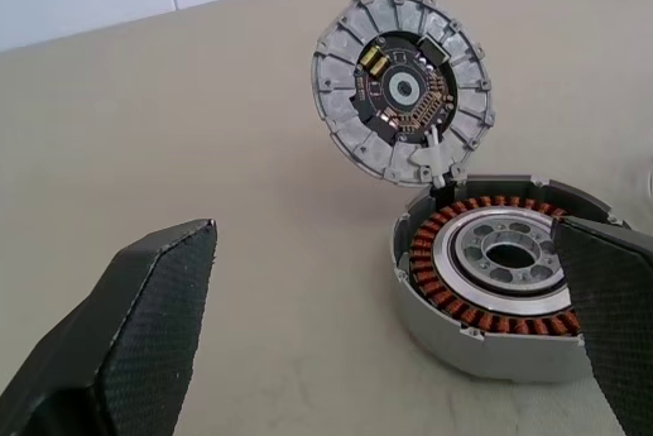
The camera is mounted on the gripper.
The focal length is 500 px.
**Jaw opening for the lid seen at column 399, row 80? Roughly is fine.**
About 84 millimeters

